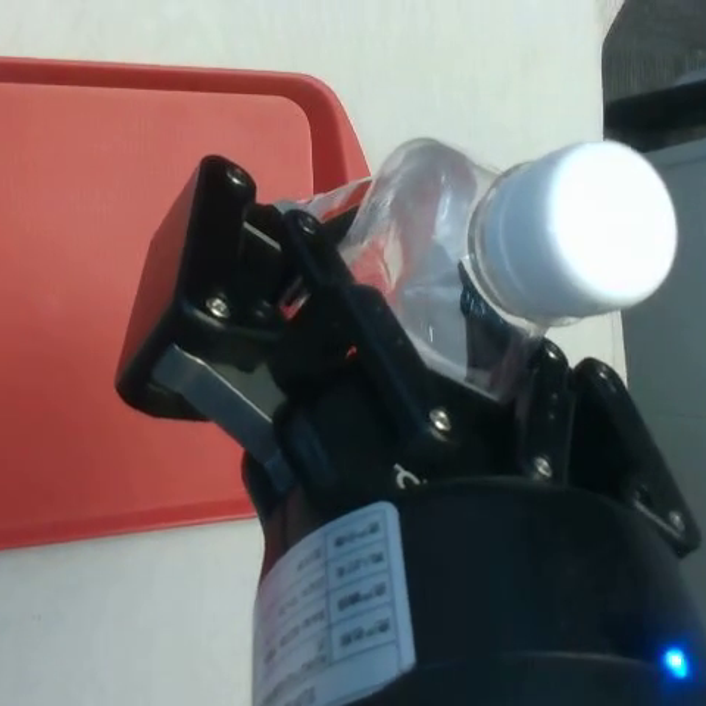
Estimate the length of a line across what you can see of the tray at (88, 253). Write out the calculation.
Real size ~ 26.2 cm
Edges: (88, 63), (88, 537)
Size in pixels = 537 - 63 = 474 px
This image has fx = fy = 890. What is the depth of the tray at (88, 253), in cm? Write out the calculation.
Depth = focal length * real size / size in pixels = 890 * 26.2 / 474 = 49.2 cm
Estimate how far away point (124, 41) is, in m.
0.51
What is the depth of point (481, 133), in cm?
58.4
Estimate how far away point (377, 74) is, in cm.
55.8
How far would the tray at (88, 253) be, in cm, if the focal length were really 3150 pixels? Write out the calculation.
Depth = focal length * real size / size in pixels = 3150 * 26.2 / 474 = 174.1 cm
